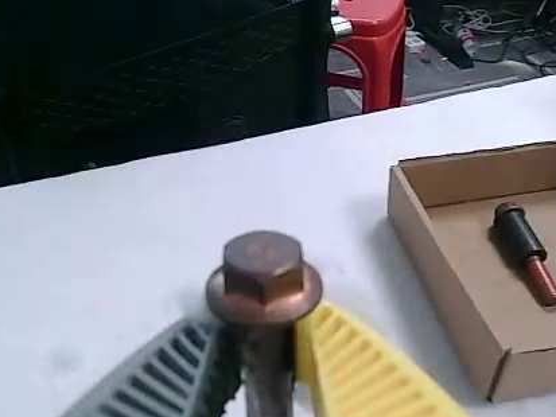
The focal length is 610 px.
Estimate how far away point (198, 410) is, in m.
0.096
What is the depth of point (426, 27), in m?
2.282
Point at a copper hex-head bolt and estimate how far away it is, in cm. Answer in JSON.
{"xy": [521, 246], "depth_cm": 37.3}
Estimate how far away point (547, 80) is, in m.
0.577
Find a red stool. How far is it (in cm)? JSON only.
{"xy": [374, 7], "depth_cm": 157.3}
